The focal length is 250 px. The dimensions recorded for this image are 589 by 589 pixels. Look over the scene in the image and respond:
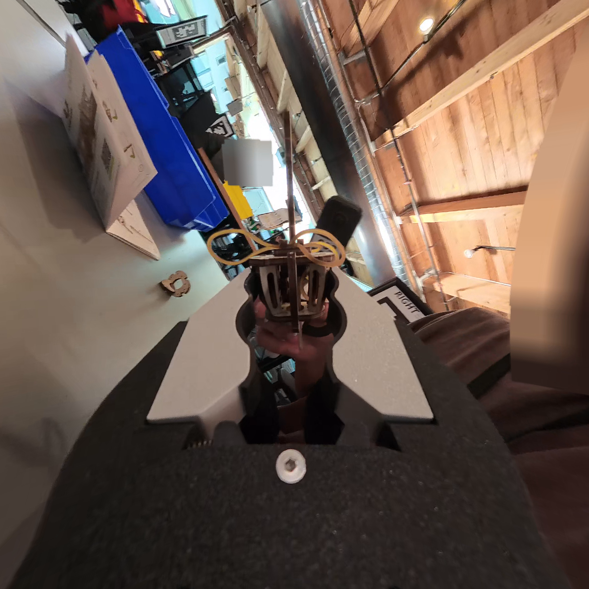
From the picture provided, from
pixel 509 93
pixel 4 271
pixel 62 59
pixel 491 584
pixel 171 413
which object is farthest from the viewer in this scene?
pixel 509 93

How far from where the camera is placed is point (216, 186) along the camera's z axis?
66.11 inches

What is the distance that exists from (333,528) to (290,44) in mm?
5187

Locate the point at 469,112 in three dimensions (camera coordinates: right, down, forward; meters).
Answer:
(1.886, -1.955, 2.658)

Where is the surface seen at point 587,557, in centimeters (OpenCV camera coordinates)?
(18.8, 16.9, 15.8)

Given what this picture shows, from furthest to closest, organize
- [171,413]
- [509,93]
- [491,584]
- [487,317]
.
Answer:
[509,93] → [487,317] → [171,413] → [491,584]

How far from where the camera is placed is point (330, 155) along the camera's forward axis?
414.5cm

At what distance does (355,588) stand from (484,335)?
39.4cm

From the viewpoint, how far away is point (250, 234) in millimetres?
161

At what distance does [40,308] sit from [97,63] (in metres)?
0.266

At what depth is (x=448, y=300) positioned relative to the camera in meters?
4.217

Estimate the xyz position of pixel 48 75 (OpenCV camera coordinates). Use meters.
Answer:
(-0.311, -0.276, 0.312)

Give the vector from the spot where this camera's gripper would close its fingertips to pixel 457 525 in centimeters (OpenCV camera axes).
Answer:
(2.8, 5.4, -11.0)

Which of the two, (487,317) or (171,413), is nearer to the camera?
(171,413)

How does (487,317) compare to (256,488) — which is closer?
(256,488)

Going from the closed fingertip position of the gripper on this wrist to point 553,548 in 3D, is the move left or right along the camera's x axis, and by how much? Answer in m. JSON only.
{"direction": "right", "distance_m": 0.177}

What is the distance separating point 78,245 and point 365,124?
4.749 metres

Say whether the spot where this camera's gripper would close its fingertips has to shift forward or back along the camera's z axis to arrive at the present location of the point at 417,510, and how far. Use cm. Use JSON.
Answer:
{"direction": "back", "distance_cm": 10.9}

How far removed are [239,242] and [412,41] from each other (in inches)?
126.73

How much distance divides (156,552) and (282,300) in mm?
104

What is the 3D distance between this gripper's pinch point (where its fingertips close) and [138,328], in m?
0.165

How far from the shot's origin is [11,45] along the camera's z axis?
0.267 metres

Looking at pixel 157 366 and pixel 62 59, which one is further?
pixel 62 59

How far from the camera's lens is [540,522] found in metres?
0.184

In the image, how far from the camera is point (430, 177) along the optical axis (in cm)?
355.9

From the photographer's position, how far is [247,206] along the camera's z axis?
5.912 feet

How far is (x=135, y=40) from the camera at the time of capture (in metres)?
1.465
